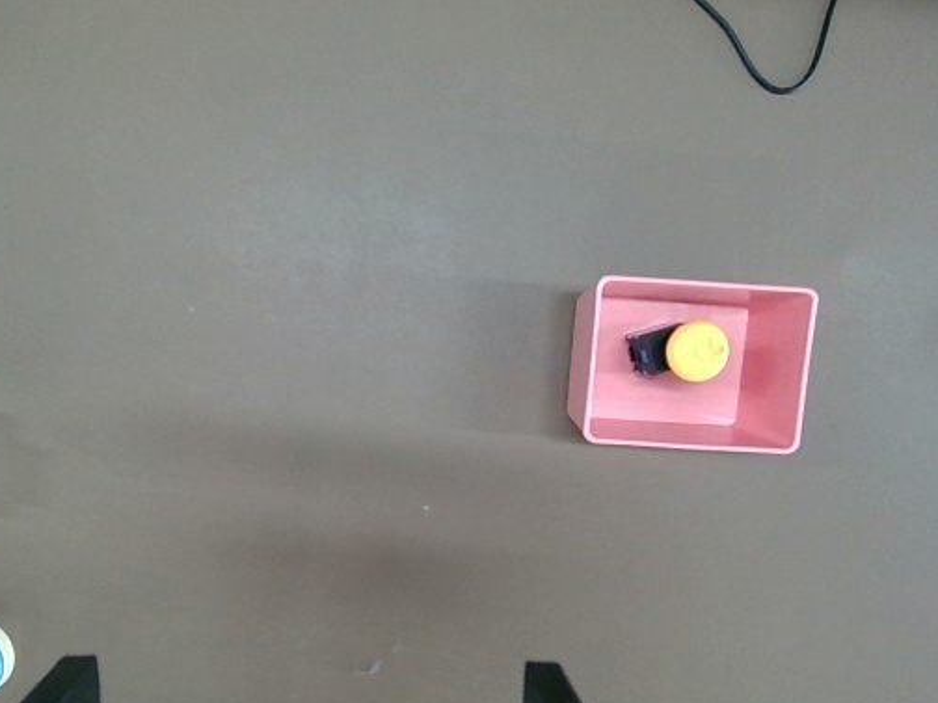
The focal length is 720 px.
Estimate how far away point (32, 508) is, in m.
0.55
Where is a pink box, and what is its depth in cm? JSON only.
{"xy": [747, 410], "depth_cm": 52.8}
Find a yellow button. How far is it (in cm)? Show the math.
Position in the image: (698, 344)
Edges: (697, 320), (697, 382)
Size in the image = 382 - 320 = 62 px
Actual size ~ 3.9 cm
Distance = focal length * actual size / size in the image = 720 * 3.9 / 62 = 45.3 cm
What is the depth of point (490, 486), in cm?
54.9
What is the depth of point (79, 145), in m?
0.52
